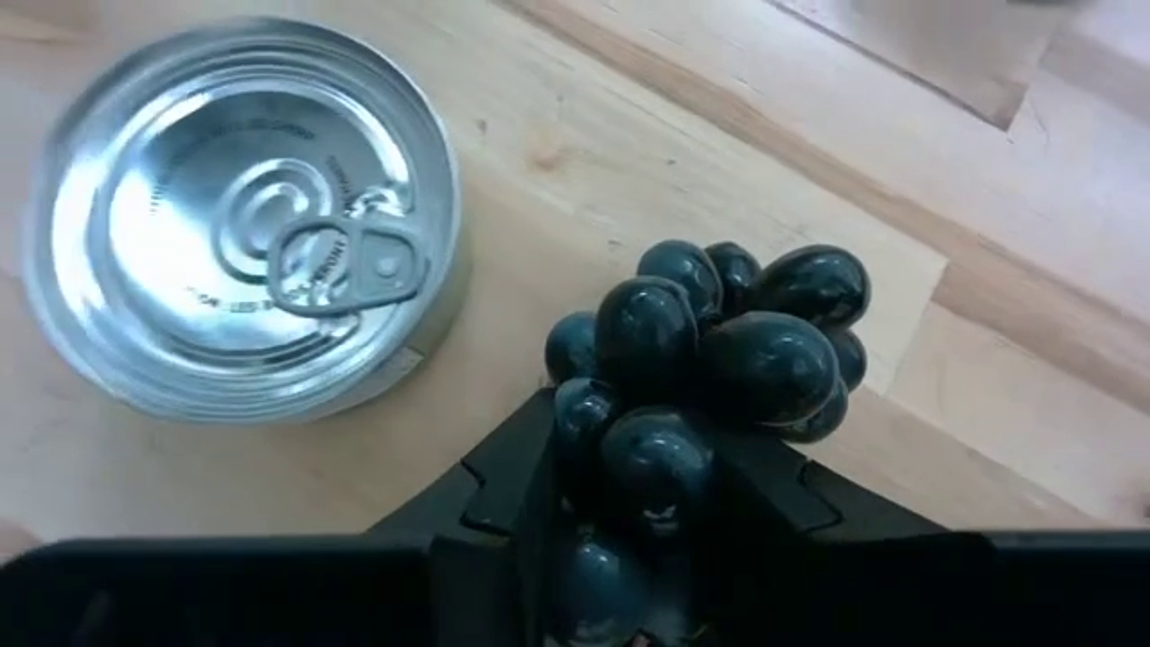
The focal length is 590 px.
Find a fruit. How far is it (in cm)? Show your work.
Location: (813, 286)
Edge pixels: (763, 269), (868, 298)
Size in the image = sqrt((868 - 763)^2 + (298 - 269)^2) = 109 px
Actual size: about 1.9 cm
Depth = focal length * actual size / size in the image = 590 * 1.9 / 109 = 10.3 cm
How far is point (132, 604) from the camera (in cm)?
3.6
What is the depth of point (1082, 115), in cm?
16.8
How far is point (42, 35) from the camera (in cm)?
16.1
